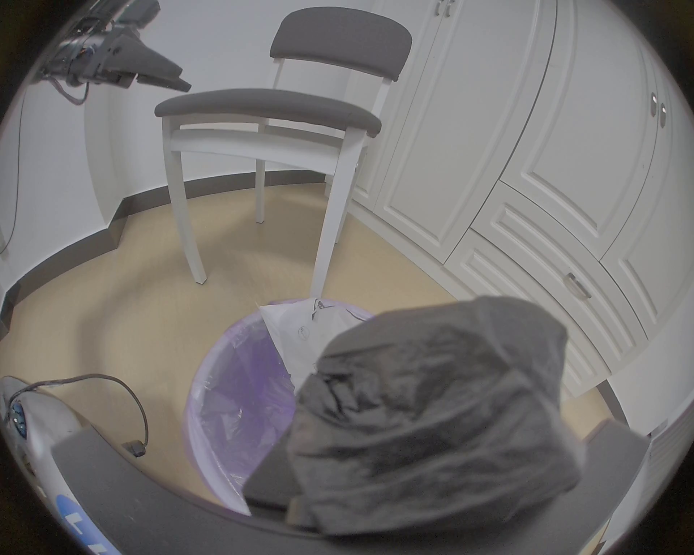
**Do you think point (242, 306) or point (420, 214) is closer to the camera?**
point (242, 306)

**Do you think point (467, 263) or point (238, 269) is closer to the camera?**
point (238, 269)

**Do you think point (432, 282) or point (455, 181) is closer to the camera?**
point (455, 181)

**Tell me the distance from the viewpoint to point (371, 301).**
570 mm

